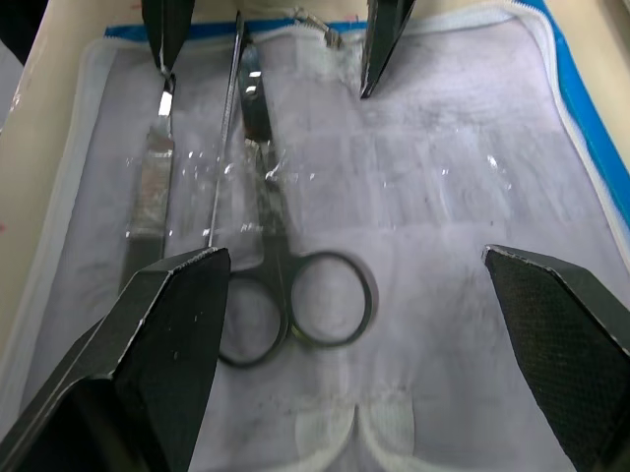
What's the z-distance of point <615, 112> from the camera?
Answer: Looks like 14.4 cm.
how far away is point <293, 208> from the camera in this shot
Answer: Point <293, 208> sits about 11.9 cm away.
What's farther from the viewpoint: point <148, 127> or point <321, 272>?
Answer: Probably point <148, 127>.
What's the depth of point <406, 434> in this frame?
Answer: Close to 9.2 cm.
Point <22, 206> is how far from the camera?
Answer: I'd say 12.5 cm.
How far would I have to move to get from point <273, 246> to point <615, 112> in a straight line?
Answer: Around 13.8 cm, point to point.
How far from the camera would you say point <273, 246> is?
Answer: Somewhere near 11.3 cm.
